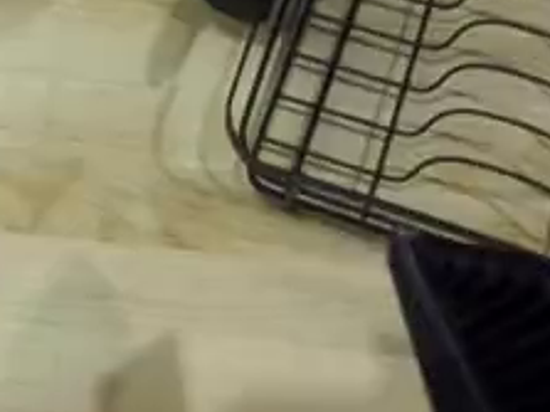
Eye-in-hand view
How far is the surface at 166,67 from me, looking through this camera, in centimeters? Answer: 50.8 cm
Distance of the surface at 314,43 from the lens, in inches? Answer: 20.6 in
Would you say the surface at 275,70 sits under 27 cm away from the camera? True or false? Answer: false
